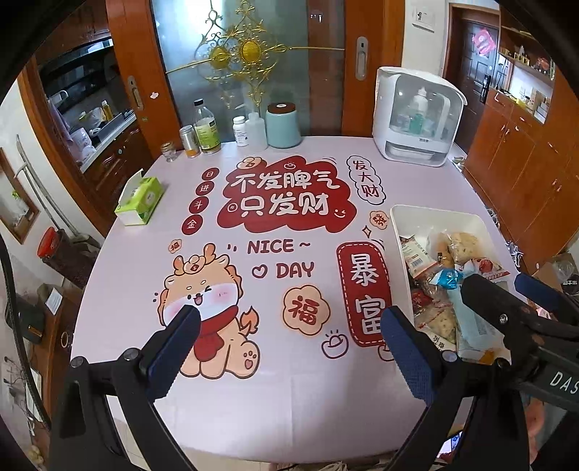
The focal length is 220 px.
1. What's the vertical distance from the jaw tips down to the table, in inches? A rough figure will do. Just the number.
9
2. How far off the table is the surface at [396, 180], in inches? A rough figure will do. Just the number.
0
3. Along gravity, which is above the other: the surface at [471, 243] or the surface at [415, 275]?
surface at [471, 243]
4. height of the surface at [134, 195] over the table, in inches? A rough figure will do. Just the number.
3
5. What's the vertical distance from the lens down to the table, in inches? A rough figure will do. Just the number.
14
